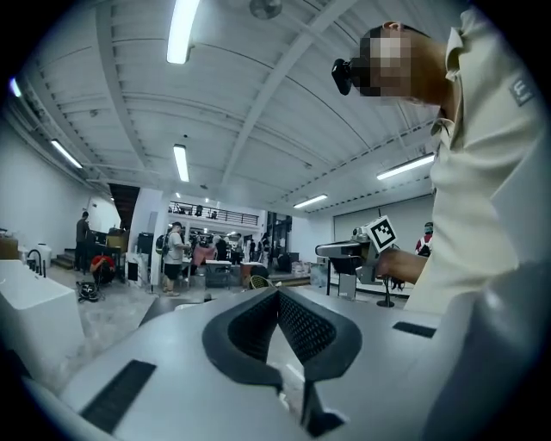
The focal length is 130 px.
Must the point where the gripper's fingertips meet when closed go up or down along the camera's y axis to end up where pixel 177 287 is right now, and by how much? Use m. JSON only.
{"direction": "down", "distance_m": 1.723}

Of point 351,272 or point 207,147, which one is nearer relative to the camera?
point 351,272

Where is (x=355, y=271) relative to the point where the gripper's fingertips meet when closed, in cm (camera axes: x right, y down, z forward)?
(20.0, 7.9, 18.1)

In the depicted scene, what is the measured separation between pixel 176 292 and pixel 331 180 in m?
4.431

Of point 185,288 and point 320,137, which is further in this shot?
point 185,288

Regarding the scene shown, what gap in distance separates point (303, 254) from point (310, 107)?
202.32 inches

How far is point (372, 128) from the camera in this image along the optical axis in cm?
137.4

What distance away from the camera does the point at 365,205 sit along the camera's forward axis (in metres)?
3.589

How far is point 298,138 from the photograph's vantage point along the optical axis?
1794mm

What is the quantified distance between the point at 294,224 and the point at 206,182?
4157mm

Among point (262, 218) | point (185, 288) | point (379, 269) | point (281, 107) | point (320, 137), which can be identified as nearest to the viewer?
point (379, 269)

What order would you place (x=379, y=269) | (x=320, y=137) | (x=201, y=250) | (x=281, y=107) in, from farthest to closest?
(x=201, y=250) > (x=320, y=137) > (x=281, y=107) > (x=379, y=269)

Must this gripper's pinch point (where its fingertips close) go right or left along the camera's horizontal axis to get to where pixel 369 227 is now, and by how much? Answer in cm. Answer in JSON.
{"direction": "right", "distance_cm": 20.9}

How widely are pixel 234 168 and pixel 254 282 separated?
2.363m

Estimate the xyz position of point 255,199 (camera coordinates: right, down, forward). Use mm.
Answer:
(-677, -735, 4310)

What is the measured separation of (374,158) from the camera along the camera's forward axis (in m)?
1.770

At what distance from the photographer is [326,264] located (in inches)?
158.33

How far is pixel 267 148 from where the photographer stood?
205.4 cm

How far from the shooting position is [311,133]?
1.673 metres

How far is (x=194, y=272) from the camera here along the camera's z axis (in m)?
3.360

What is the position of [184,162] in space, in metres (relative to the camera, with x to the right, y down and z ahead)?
(-1.576, -1.023, 1.863)

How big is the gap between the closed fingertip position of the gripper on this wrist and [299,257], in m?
5.817

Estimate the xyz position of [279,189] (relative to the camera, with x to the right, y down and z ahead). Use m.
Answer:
(0.120, -0.892, 3.628)

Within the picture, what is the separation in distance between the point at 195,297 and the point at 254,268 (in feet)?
5.273

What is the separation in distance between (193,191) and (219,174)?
124.2 centimetres

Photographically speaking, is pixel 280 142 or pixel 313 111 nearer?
pixel 313 111

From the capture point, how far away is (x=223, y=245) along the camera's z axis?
14.929 feet
